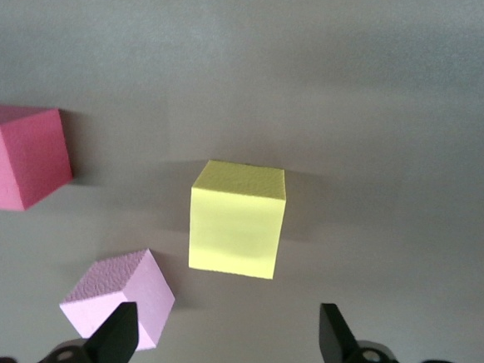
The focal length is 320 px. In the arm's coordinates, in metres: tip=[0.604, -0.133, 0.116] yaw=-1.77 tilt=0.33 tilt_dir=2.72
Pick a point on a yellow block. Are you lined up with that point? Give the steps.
Yellow block: at (238, 199)
Where the gripper would land: (240, 255)
Gap right in the image ≈ 0.001 m
Gap up in the image ≈ 0.042 m
Image right, in the arm's axes = (cos(yaw), sin(yaw)) = (cos(-1.77), sin(-1.77)) = (-0.198, -0.980)
Image up, in the arm's axes = (-sin(yaw), cos(yaw)) = (0.980, -0.198)
Move = gap right * image right + gap up * image up = 0.001 * (-0.198, -0.980) + 0.042 * (0.980, -0.198) = (0.041, -0.009) m
New position = tip + move = (0.604, -0.133) + (0.041, -0.009) = (0.645, -0.142) m
Length of the move = sqrt(0.041^2 + (-0.009)^2) = 0.042 m
Lined up (within 0.02 m)? 0.042 >= 0.02, so no
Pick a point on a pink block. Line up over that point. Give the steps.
Pink block: at (25, 164)
Where the gripper would land: (240, 255)
Gap right in the image ≈ -0.146 m
Gap up in the image ≈ 0.061 m
Image right, in the arm's axes = (cos(yaw), sin(yaw)) = (cos(-1.77), sin(-1.77)) = (-0.198, -0.980)
Image up, in the arm's axes = (-sin(yaw), cos(yaw)) = (0.980, -0.198)
Move = gap right * image right + gap up * image up = -0.146 * (-0.198, -0.980) + 0.061 * (0.980, -0.198) = (0.089, 0.131) m
New position = tip + move = (0.604, -0.133) + (0.089, 0.131) = (0.693, -0.002) m
Length of the move = sqrt(0.089^2 + 0.131^2) = 0.158 m
Lined up to begin with (within 0.02 m)? 0.158 >= 0.02, so no
